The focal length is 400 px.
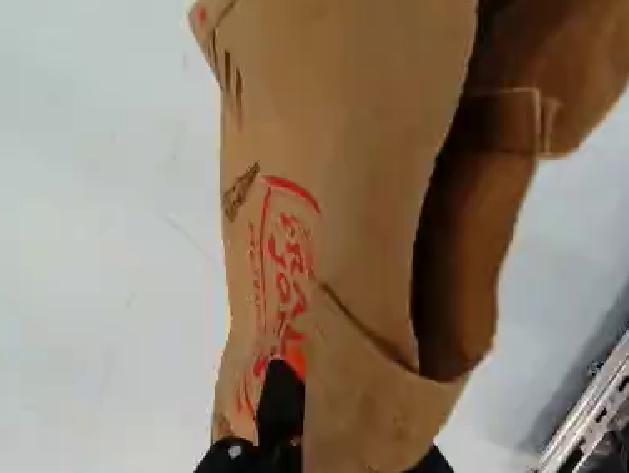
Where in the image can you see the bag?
(355, 119)

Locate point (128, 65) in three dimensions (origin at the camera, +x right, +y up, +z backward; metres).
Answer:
(-0.200, 0.182, -0.457)

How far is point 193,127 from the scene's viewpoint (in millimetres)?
472

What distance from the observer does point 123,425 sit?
22.38 inches

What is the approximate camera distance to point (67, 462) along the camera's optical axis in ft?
1.933

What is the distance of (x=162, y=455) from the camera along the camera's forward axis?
1.902 feet

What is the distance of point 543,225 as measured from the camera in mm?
487

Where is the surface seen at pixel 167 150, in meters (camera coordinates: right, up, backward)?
(-0.170, 0.097, -0.480)

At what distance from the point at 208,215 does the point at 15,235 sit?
0.803ft

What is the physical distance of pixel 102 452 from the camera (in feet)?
1.907

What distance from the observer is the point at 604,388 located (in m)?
0.461

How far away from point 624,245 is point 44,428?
2.793 feet

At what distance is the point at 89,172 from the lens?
0.485m

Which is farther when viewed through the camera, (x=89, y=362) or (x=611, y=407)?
(x=89, y=362)

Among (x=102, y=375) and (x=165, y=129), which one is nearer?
(x=165, y=129)

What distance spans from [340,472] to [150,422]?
58.7 cm

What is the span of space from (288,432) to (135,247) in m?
0.447
